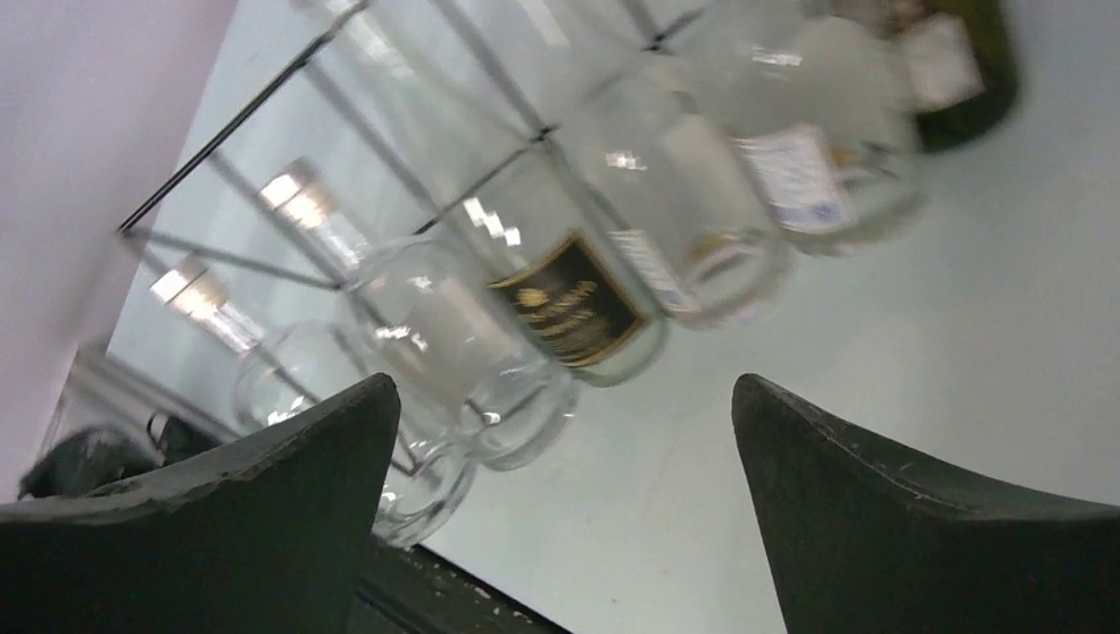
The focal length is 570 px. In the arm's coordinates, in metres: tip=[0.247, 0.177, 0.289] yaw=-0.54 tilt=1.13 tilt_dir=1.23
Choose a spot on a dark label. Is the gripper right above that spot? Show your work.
Dark label: at (565, 297)
Spot straight below the gripper: (722, 415)
Gap right in the picture: about -0.072 m
Gap up in the picture: about 0.068 m
Picture right, in the arm's axes = (cos(yaw), sin(yaw)) = (cos(-0.54), sin(-0.54)) = (0.858, -0.514)
Picture up, in the arm's axes = (-sin(yaw), cos(yaw)) = (0.514, 0.858)
Move = gap right * picture right + gap up * picture up = -0.072 * (0.858, -0.514) + 0.068 * (0.514, 0.858) = (-0.027, 0.095) m
Goal = tip + move = (0.247, 0.177) + (-0.027, 0.095) = (0.220, 0.272) m
Length of the move = sqrt((-0.027)^2 + 0.095^2) = 0.099 m
Lined up (within 0.02 m)? 0.099 >= 0.02, so no
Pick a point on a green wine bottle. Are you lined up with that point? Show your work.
Green wine bottle: at (950, 32)
Spot straight below the gripper: (722, 415)
Gap right in the picture: about 0.148 m
Gap up in the picture: about 0.201 m
Picture right, in the arm's axes = (cos(yaw), sin(yaw)) = (cos(-0.54), sin(-0.54)) = (0.858, -0.514)
Picture up, in the arm's axes = (-sin(yaw), cos(yaw)) = (0.514, 0.858)
Move = gap right * picture right + gap up * picture up = 0.148 * (0.858, -0.514) + 0.201 * (0.514, 0.858) = (0.230, 0.096) m
Goal = tip + move = (0.247, 0.177) + (0.230, 0.096) = (0.477, 0.273) m
Length of the move = sqrt(0.230^2 + 0.096^2) = 0.249 m
Lined up (within 0.02 m)? 0.249 >= 0.02, so no
